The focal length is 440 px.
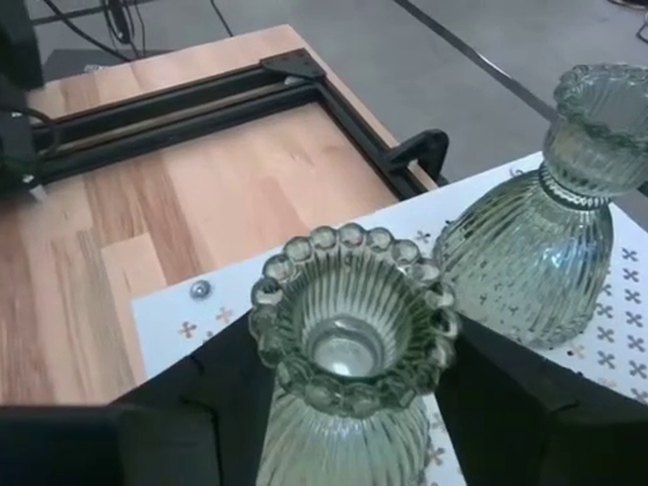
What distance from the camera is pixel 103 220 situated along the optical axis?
40.2 cm

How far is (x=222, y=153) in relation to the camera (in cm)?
46.0

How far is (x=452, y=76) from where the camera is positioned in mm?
2035

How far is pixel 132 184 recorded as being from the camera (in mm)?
430

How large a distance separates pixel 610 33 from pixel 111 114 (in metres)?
2.698

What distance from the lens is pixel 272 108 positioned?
496 millimetres

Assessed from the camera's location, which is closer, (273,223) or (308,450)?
(308,450)

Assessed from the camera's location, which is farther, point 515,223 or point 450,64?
point 450,64

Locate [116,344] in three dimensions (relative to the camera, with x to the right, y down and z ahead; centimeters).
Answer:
(-15.8, 7.8, 33.0)

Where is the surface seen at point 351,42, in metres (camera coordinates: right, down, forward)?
(0.136, -0.997, 2.187)

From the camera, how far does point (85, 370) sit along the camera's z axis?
0.318m

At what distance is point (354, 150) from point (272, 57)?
0.165 meters

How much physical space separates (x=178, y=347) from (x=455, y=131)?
180.5 cm

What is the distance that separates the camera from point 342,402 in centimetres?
7.4

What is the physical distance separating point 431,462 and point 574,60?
98.66 inches

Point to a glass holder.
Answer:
[351,317]

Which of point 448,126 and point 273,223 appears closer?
point 273,223

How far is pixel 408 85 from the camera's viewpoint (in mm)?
1980
